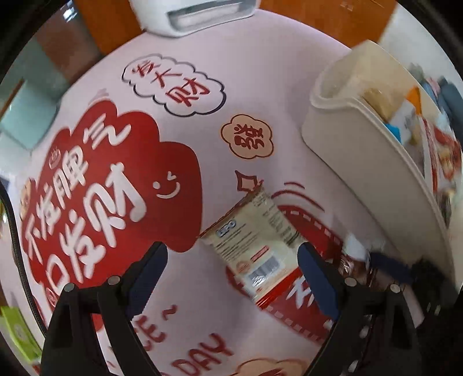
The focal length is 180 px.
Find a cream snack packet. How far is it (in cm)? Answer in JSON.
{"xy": [254, 240], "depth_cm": 12.7}
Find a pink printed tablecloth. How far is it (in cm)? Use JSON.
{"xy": [260, 72], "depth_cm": 19.0}
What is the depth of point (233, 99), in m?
0.18
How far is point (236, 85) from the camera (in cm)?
18.2
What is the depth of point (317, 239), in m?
0.14
